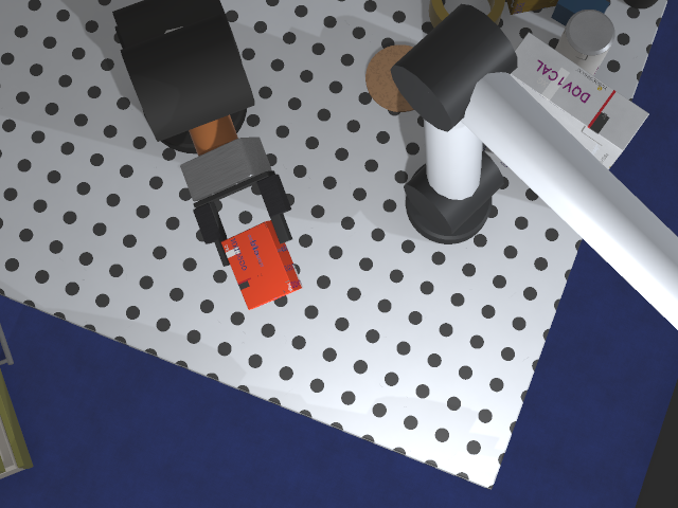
does the can @ (587, 39) sit further than 10 feet away from the lens
no

Can you tell how far the box @ (261, 265) is from the camera?
4.3 feet

Depth of point (478, 181) from the viewer?
4.7 feet

Looking at this photo, what's the depth of point (123, 0)?
5.4 feet

what is distance of point (604, 151) to the camera
4.3 feet

What depth would a depth sensor at the camera report for point (296, 196)?
5.2 feet

Is point (216, 241) at a shallower depth than point (493, 10)?
yes

